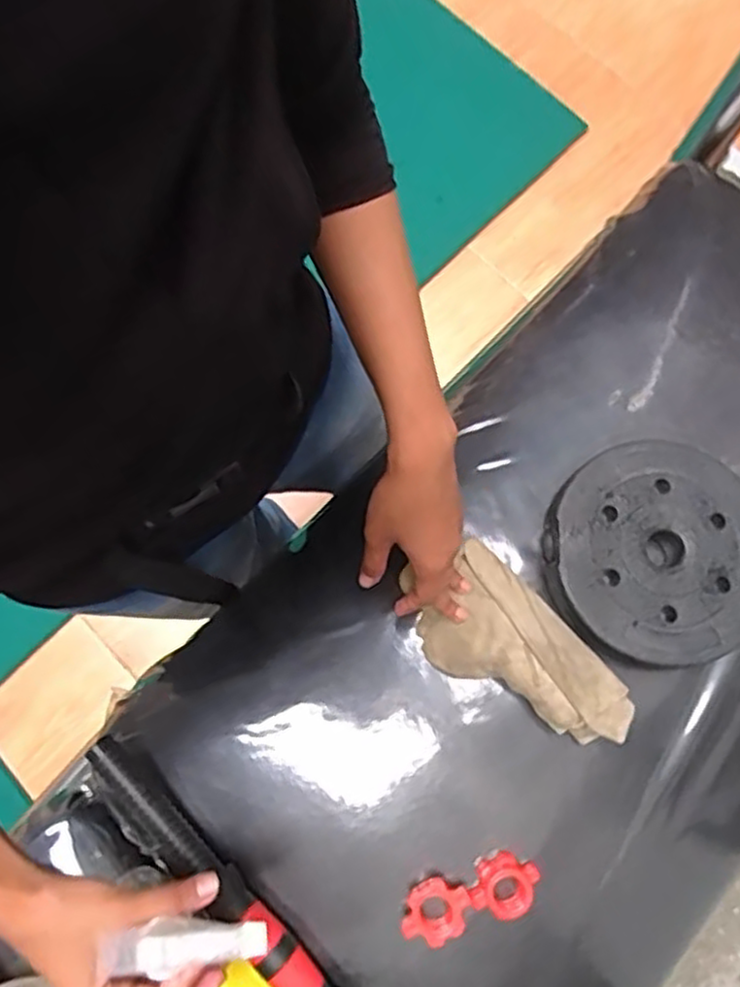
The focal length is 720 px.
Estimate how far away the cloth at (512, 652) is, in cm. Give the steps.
Edge pixels: (455, 560), (631, 725)
Physical span: about 18.3 cm
Apparent span = sqrt((631 - 455)^2 + (725 - 560)^2) = 241 px
Depth = focal length * physical span / apparent span = 720 * 18.3 / 241 = 54.7 cm
